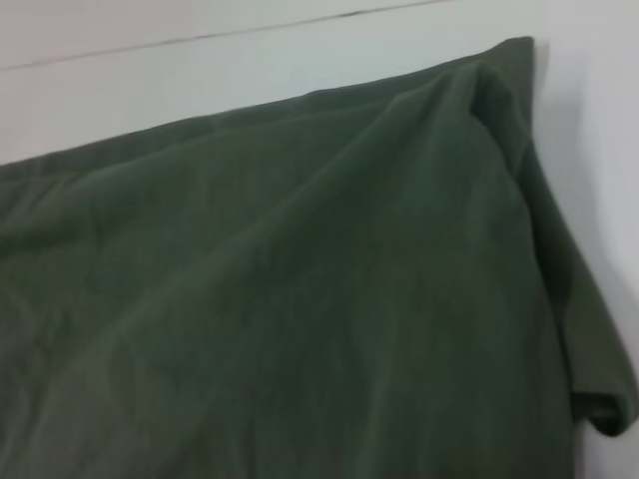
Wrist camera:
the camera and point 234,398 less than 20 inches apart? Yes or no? yes
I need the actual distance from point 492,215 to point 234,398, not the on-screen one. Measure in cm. Going straight from point 492,215 to point 234,398 covers 13.6 centimeters.
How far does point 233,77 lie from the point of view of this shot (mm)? In camera coordinates, point 233,77 has a depth of 381 millimeters.
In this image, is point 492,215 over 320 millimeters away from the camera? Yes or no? no
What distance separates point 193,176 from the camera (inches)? The camera sees point 193,176 at a depth of 13.7 inches.
